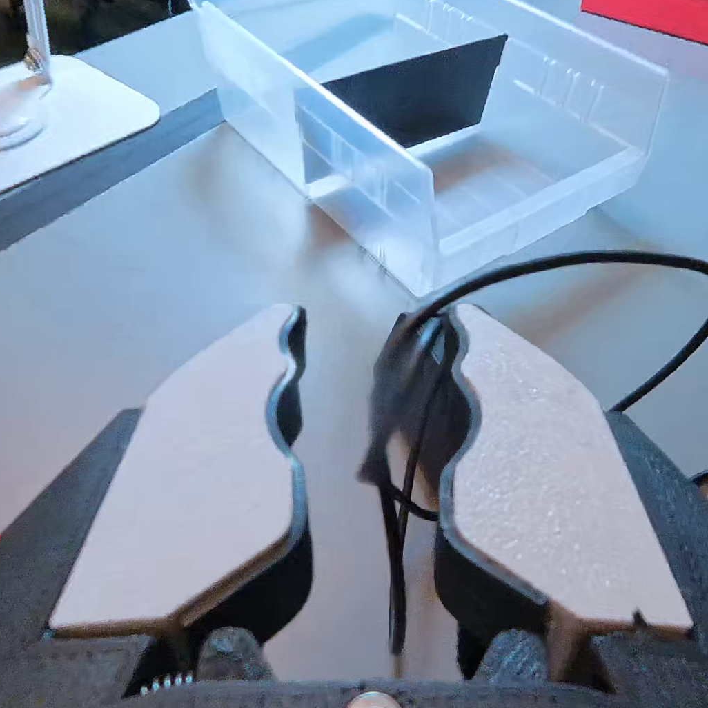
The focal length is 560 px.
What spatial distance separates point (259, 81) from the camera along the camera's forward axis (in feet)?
1.269

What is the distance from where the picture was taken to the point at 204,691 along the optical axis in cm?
5.3

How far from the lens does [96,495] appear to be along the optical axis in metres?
0.079

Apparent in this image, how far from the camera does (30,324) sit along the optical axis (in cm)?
34.1

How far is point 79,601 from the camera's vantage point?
6.6cm

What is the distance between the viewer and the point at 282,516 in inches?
2.97

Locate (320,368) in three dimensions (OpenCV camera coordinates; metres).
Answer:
(-0.018, 0.008, 0.327)

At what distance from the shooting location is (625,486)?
0.256ft

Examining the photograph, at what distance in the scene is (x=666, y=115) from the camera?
0.537 meters

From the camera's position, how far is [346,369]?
1.075ft
